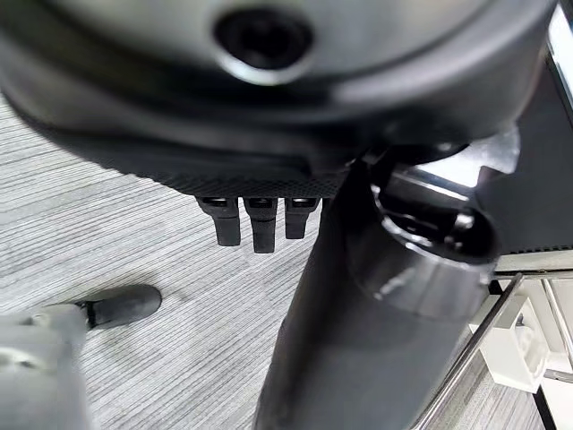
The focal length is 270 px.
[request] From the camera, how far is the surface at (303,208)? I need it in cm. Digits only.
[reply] 12.5
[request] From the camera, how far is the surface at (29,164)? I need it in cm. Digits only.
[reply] 46.2
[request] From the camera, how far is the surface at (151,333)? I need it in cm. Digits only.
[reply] 53.5
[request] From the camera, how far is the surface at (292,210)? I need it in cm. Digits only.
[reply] 13.1
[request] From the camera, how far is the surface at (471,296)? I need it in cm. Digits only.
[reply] 5.6
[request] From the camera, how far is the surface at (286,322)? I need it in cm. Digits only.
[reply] 8.2
